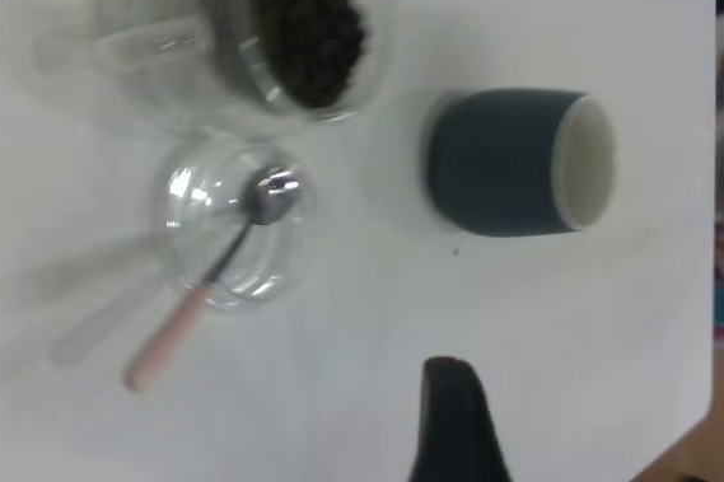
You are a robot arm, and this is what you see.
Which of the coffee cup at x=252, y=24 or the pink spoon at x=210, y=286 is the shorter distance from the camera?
The coffee cup.
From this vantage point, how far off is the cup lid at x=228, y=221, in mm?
Around 385 mm.
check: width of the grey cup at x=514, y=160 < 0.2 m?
Yes.
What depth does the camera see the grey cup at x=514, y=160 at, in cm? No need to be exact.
Around 44 cm.
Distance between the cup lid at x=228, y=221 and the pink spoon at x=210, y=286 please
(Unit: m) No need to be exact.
Around 0.03 m.
